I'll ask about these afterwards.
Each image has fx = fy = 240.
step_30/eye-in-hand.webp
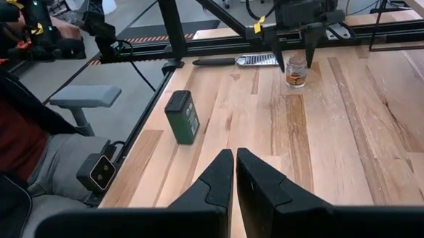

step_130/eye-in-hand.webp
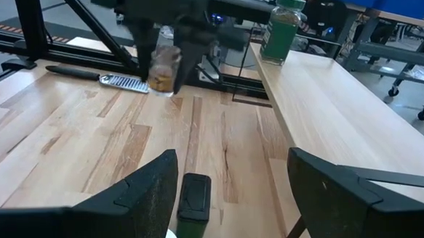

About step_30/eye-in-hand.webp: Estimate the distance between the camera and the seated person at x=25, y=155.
Roughly 596 mm from the viewpoint.

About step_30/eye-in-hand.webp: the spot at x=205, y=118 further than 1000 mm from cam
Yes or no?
no

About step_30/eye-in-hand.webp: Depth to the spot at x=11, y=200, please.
Approximately 520 mm.

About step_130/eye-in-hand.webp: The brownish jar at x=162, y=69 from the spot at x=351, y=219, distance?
Looks like 258 mm.

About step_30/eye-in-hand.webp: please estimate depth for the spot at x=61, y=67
I'd say 2906 mm.

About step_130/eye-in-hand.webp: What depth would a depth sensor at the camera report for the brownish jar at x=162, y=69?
Looks like 286 mm.

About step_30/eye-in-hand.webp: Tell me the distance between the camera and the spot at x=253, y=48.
I'd say 636 mm.

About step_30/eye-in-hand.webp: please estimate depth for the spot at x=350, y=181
I'd estimate 322 mm.

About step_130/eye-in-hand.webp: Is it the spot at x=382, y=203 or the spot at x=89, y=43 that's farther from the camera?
The spot at x=89, y=43, I'd say.

